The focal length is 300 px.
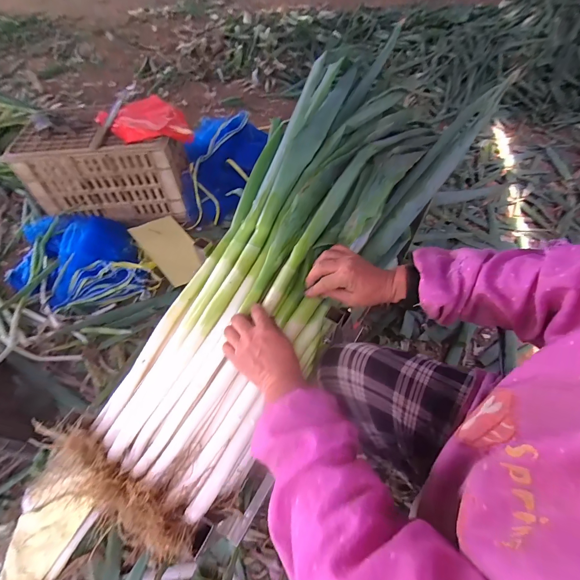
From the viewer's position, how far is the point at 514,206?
1.265 meters

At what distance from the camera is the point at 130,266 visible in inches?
37.65

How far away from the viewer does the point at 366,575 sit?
0.677 ft

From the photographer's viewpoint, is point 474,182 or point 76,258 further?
point 474,182

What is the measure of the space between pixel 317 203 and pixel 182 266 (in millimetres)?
763

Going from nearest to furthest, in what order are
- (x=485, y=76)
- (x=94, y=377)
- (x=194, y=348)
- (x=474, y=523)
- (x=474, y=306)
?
(x=474, y=523)
(x=474, y=306)
(x=194, y=348)
(x=94, y=377)
(x=485, y=76)

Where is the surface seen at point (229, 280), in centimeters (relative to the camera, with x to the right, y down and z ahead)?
(-9.9, -1.6, 49.6)

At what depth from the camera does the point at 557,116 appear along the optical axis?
5.673ft

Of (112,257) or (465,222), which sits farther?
(465,222)

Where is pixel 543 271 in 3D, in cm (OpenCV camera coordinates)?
(28.3, -2.1, 34.0)

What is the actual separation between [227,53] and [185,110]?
0.494m

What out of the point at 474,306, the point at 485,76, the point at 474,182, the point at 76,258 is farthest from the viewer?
the point at 485,76

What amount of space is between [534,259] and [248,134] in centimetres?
115.6

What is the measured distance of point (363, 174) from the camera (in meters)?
0.536

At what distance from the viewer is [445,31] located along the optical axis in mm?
1989

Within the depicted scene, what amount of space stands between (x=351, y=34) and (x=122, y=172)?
217.8cm

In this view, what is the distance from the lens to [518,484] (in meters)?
0.233

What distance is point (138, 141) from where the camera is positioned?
939 millimetres

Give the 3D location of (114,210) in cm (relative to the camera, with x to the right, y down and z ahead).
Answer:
(-64.0, -28.9, 111.0)

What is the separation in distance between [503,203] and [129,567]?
1639mm

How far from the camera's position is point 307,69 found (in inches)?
78.59

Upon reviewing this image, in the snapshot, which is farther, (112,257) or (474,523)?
(112,257)

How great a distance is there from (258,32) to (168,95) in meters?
0.741
